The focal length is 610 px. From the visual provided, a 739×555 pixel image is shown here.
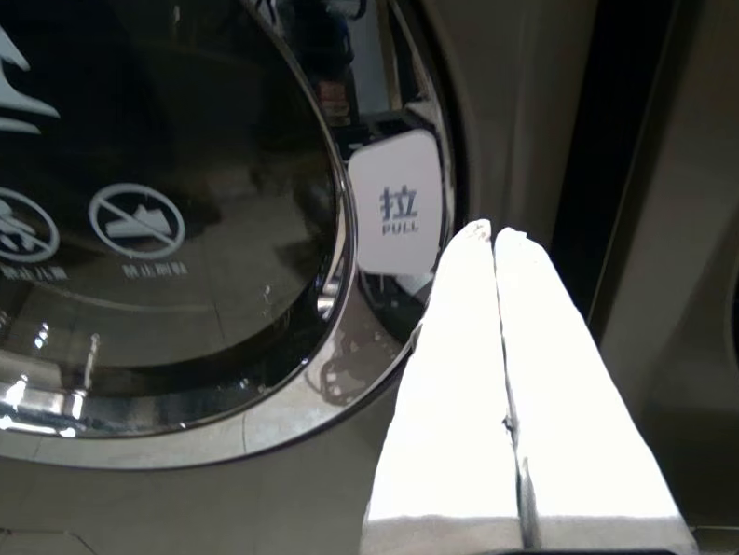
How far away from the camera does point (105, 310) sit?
0.444 meters

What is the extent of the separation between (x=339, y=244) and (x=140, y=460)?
29.8 cm

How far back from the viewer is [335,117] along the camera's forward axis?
32.3 centimetres

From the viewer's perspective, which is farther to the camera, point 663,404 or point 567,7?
point 663,404

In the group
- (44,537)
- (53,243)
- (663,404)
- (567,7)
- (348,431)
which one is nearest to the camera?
(567,7)

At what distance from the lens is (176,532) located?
67.3 cm

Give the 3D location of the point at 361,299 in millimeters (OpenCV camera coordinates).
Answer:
(-5, 15, 409)

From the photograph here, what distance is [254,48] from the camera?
0.305 metres

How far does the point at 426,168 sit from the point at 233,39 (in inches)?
4.61

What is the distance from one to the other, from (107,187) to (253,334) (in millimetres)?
145

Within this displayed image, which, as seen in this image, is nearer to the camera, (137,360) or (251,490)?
(137,360)

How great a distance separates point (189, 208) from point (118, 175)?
0.041 m

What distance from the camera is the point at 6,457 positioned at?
577 mm

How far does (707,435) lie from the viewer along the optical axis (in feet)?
1.629

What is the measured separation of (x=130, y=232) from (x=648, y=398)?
15.77 inches

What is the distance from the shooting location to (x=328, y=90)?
0.313m

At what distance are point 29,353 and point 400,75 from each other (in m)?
0.358

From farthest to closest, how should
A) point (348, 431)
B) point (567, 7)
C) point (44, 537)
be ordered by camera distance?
point (44, 537) > point (348, 431) > point (567, 7)

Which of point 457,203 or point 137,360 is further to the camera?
point 137,360

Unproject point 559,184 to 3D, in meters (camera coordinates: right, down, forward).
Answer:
(0.122, -0.060, 0.381)

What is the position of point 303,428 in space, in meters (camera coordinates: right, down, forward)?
(-0.054, 0.126, 0.515)

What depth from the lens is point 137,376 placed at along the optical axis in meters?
0.507

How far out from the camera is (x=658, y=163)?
35.2 centimetres
